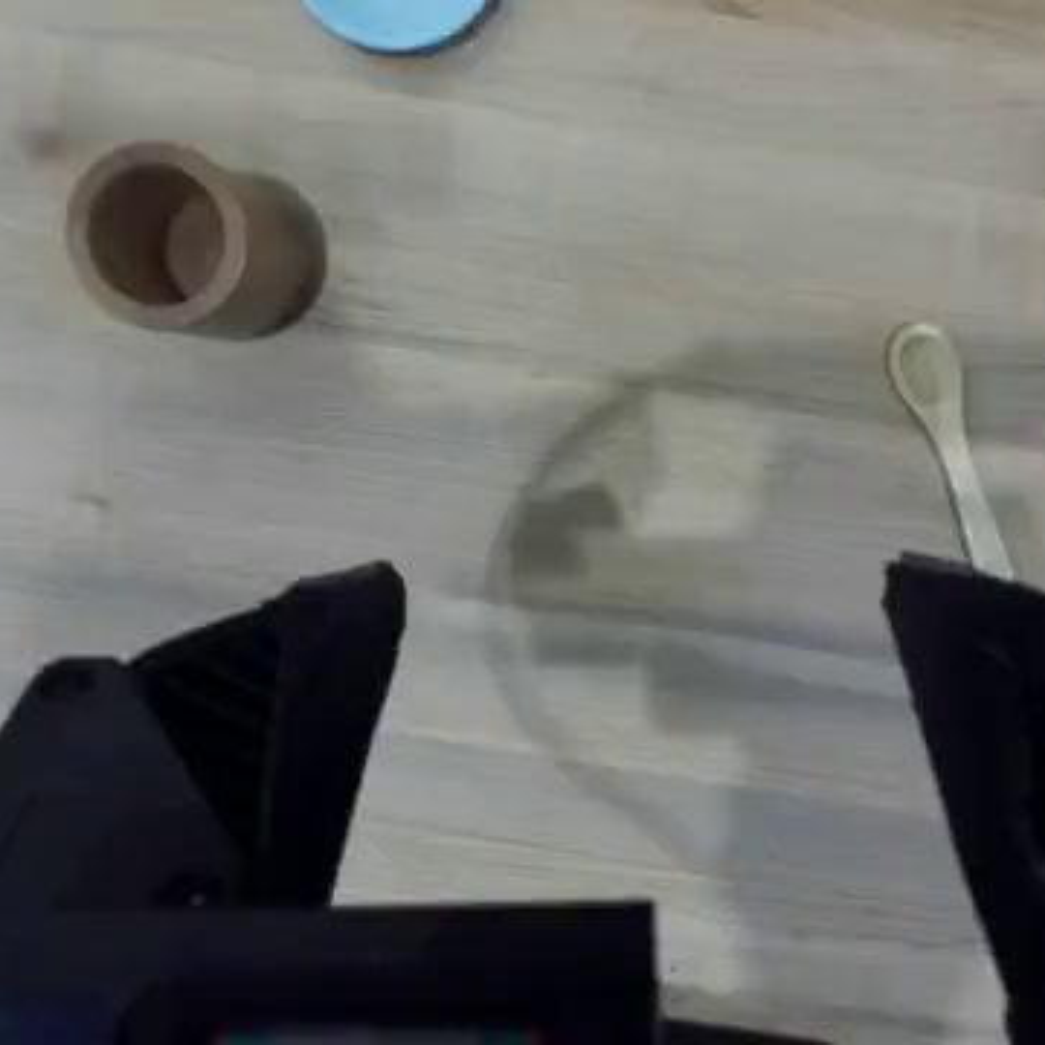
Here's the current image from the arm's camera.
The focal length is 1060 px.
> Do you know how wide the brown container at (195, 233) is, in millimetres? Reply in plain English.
Measured across, the brown container at (195, 233) comes to 55 mm.
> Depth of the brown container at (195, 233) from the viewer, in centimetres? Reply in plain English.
The brown container at (195, 233) has a depth from the camera of 39.3 cm.
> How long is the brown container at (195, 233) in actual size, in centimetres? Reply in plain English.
The estimate for the length of the brown container at (195, 233) is 8.3 cm.
